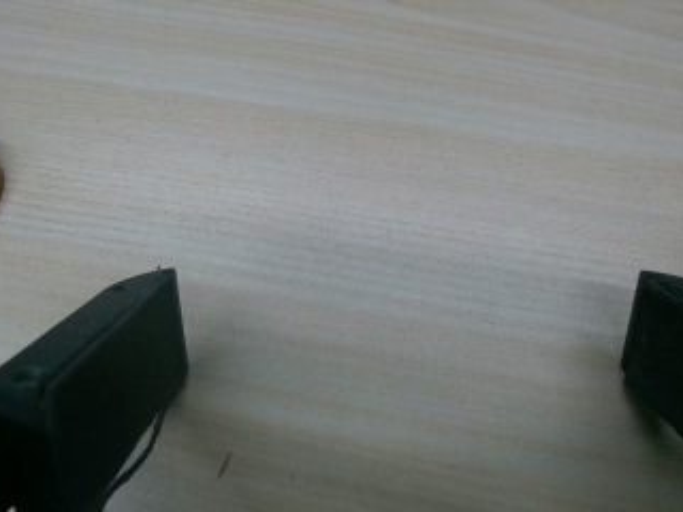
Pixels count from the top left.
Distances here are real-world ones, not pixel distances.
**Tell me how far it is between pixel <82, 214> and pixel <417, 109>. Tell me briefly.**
Roughly 93 millimeters in a straight line.

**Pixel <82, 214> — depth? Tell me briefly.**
About 118 millimeters from the camera.

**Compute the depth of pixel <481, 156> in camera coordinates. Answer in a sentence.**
Its depth is about 123 millimeters.

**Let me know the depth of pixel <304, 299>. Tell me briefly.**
Roughly 106 millimeters.

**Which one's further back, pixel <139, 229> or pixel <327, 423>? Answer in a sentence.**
Pixel <139, 229> lies farther out.

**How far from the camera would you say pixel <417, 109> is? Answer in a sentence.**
That's 131 millimeters.

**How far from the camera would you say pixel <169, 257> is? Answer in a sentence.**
Pixel <169, 257> sits about 112 millimeters away.

